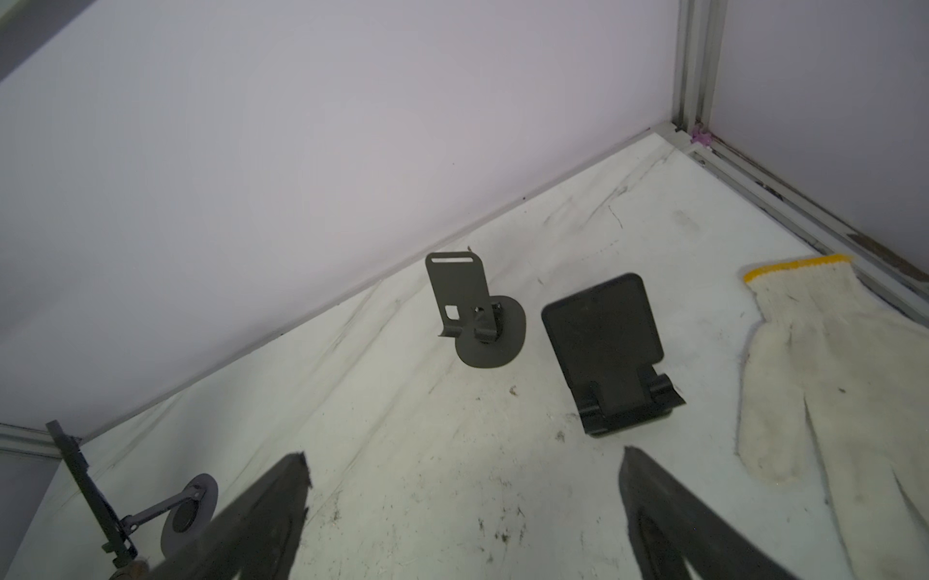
distance from camera to the bare stand near column 475, row 311 - 311 mm.
lateral correction for the bare stand near column 475, row 311 - Right.
